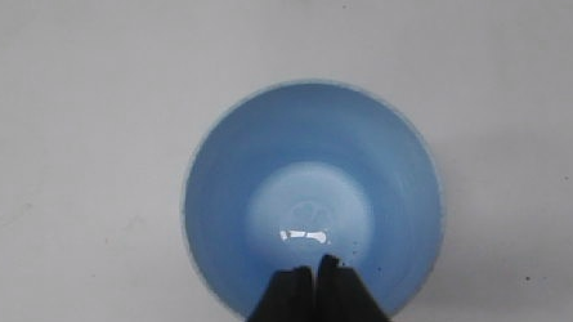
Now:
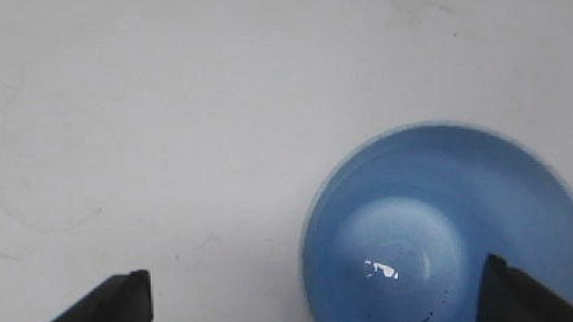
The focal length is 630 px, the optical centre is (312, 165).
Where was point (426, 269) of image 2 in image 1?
[336, 224]
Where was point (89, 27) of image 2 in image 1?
[2, 37]
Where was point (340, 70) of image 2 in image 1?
[240, 51]
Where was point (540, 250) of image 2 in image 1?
[408, 189]
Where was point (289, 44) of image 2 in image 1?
[190, 32]
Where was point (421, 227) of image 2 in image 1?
[328, 187]
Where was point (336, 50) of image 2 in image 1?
[235, 33]
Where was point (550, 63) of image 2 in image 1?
[434, 24]
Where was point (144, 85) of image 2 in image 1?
[59, 85]
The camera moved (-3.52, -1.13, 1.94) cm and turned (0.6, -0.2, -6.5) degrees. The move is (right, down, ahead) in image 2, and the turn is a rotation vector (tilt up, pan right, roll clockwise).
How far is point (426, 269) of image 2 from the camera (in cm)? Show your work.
In image 1: (336, 224)
Lens distortion: small
Corrected for the turn = (336, 224) rotated by (-0.6, 0.2, 6.5) degrees = (331, 233)
Disparity in x = 331 - 426 = -95 px
Pixels from centre = 331 - 312 = 19 px
Depth = (focal length · move right - pixels from centre · move ahead) / disparity = (630 · (-3.52) - 19 · 1.94) / (-95) = (-2217.6 - 36.86) / (-95) = -2254.46 / (-95) = 23.7 cm
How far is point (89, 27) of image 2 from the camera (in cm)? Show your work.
In image 1: (2, 37)
Lens distortion: small
Corrected for the turn = (2, 37) rotated by (-0.6, 0.2, 6.5) degrees = (21, 10)
Disparity in x = 21 - 89 = -68 px
Pixels from centre = 21 - 312 = -291 px
Depth = (focal length · move right - pixels from centre · move ahead) / disparity = (630 · (-3.52) - (-291) · 1.94) / (-68) = (-2217.6 - (-564.54)) / (-68) = -1653.06 / (-68) = 24.3 cm
